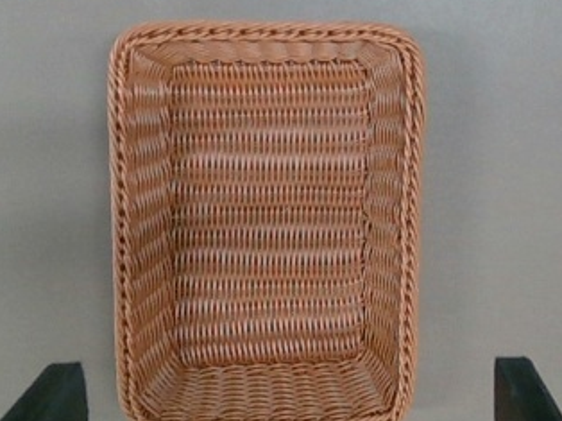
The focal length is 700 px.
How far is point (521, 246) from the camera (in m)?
0.621
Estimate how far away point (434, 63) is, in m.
0.596
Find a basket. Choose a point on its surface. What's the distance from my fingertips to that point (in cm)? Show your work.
Where the fingertips would meet: pixel (291, 371), depth ≈ 16.4 cm
Basket: pixel (265, 226), depth ≈ 60.9 cm
Ahead = object depth - fingertip depth = 60.9 - 16.4 = 44.5 cm
Right of the fingertips ≈ -5.2 cm
Down from the fingertips ≈ 3.4 cm
Total distance = √(ahead² + right² + down²) = √(44.5² + (-5.2)² + 3.4²) = 44.9 cm
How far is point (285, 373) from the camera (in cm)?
61.8
